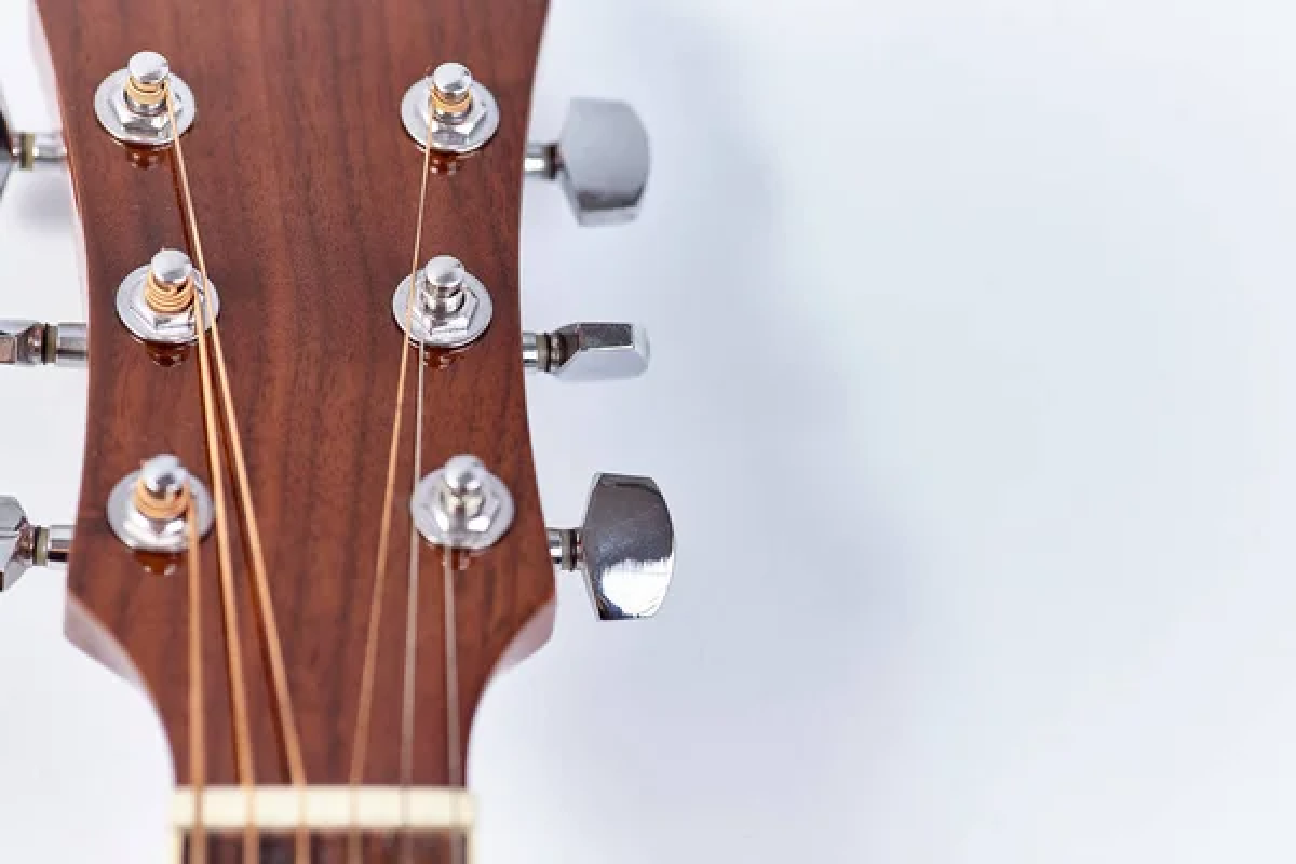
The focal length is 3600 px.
dist the metal washer at column 152, row 528 to the tuning peg at column 621, row 547: 7.2 cm
est. distance the guitar string at column 255, row 556 to pixel column 208, row 143: 7.2 cm
dist pixel column 232, row 353 to pixel column 670, row 361: 13.5 cm
the guitar string at column 255, row 556 distance to camera: 51.5 cm
range to pixel column 91, row 234: 53.6 cm
lens-to-metal washer at column 152, row 528 distance: 51.3 cm
